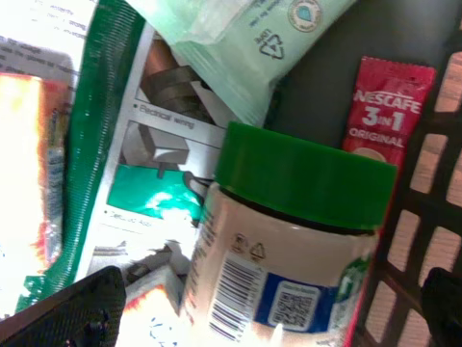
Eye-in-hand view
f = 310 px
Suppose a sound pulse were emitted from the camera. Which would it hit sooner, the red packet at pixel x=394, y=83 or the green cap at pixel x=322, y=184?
The green cap.
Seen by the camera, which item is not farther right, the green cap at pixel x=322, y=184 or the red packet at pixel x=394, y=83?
The green cap.
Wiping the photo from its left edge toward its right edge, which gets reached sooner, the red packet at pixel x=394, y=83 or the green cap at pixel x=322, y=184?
The green cap.
